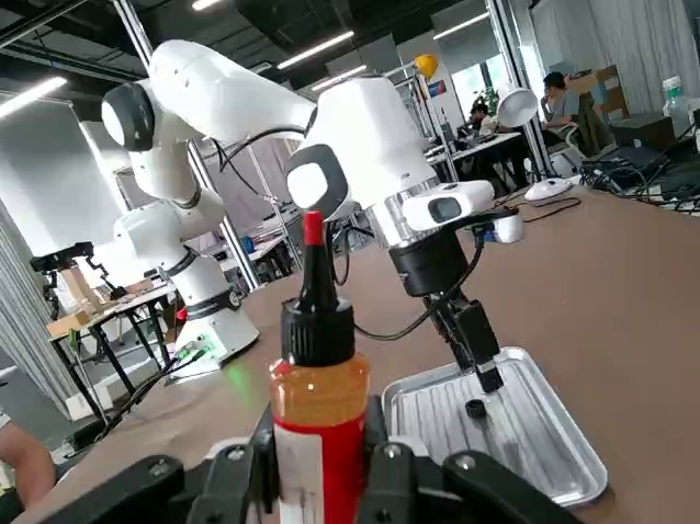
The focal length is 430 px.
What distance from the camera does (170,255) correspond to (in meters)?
0.927

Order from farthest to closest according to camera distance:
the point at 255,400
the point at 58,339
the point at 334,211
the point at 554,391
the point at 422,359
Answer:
the point at 58,339, the point at 255,400, the point at 422,359, the point at 554,391, the point at 334,211

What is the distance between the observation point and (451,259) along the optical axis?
15.72 inches

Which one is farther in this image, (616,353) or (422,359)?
(422,359)

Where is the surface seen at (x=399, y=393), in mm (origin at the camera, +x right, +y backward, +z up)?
(68, -579, -179)

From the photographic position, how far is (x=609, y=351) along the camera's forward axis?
1.646 ft

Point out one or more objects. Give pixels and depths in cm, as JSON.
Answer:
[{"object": "oil", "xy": [318, 416], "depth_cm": 11.3}]

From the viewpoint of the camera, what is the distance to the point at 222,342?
0.976m

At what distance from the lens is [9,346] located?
3192mm

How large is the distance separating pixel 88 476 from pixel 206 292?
41.1 centimetres

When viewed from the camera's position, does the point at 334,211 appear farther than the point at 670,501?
Yes

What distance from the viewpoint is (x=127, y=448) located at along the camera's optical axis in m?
0.753

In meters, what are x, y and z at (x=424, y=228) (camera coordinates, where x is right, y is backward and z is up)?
(0.067, -0.386, 0.030)

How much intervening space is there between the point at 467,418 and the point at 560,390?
0.107 metres

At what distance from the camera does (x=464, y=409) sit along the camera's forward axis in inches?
19.56

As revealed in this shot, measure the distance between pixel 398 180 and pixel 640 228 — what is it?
65.5cm

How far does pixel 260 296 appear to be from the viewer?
5.002ft

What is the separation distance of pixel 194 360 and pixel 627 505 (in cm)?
85.3
